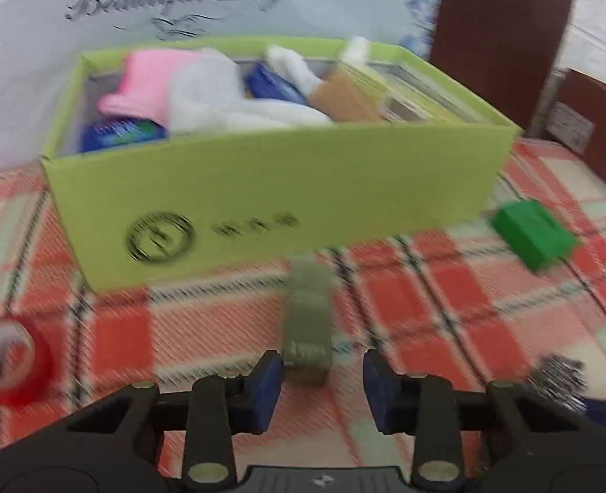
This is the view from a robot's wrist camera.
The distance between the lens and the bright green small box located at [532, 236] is 10 inches.
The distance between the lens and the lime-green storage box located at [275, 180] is 7 inches.
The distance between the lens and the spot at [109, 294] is 8 inches.
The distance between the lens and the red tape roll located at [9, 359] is 6 inches.
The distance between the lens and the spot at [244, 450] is 6 inches.
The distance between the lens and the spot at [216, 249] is 8 inches.
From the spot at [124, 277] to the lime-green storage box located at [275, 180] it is 4 inches.
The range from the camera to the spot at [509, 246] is 11 inches.
